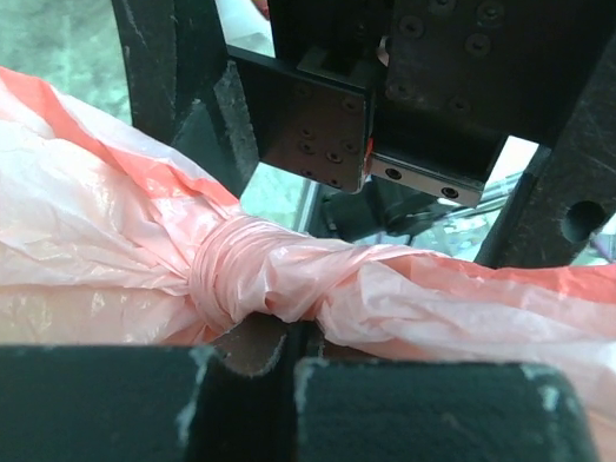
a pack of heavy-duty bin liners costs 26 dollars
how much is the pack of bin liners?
26 dollars
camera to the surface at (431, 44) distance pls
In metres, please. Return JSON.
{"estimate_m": 0.098}
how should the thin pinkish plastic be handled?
grip it gently where it's bunched together and avoid sharp edges so it doesn't tear.
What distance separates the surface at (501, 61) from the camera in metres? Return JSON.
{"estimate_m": 0.094}
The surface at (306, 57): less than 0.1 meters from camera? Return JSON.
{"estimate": false}
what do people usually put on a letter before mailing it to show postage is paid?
a stamp
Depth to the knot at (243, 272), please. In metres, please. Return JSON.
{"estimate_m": 0.102}
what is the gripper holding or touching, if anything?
it seems to be touching the twisted part of a thin pink and white plastic bag.
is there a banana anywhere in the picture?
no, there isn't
